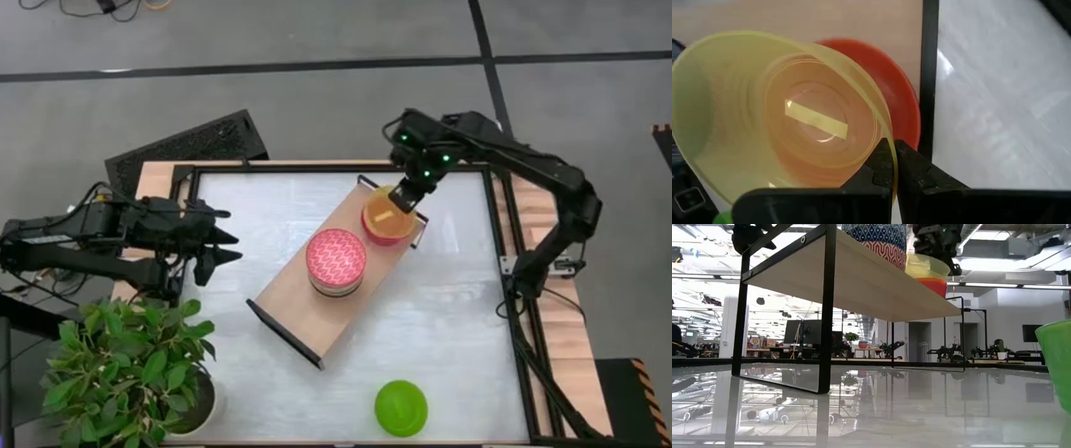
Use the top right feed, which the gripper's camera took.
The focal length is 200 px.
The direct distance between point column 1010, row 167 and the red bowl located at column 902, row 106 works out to 25.7 cm.
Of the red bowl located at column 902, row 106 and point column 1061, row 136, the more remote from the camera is point column 1061, row 136.
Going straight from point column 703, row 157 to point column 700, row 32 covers 18.8 cm.
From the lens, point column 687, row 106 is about 12.4 cm away.
